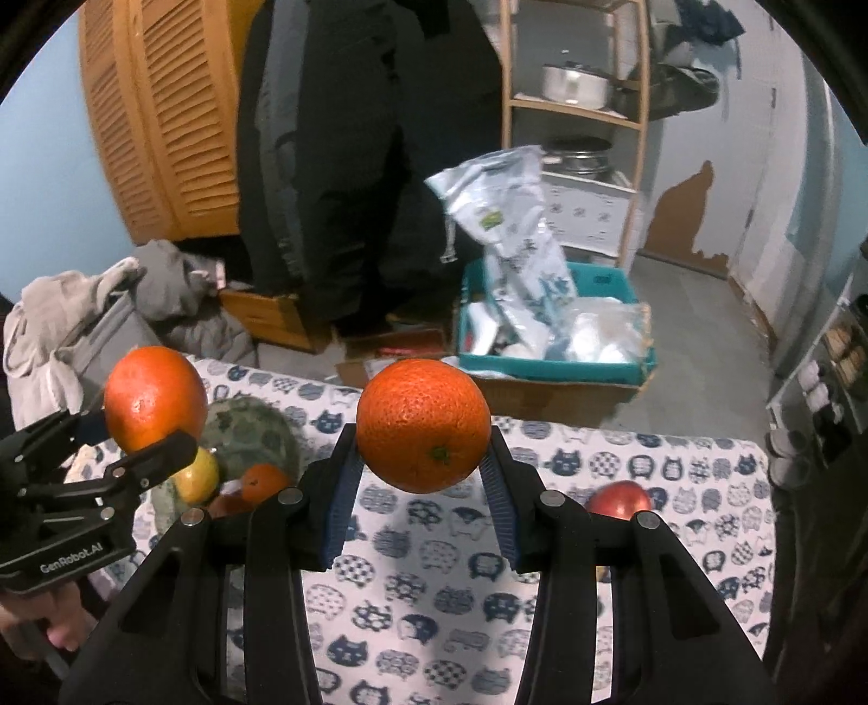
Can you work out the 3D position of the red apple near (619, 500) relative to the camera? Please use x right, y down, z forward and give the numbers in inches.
(8.0, 6.0, 10.8)

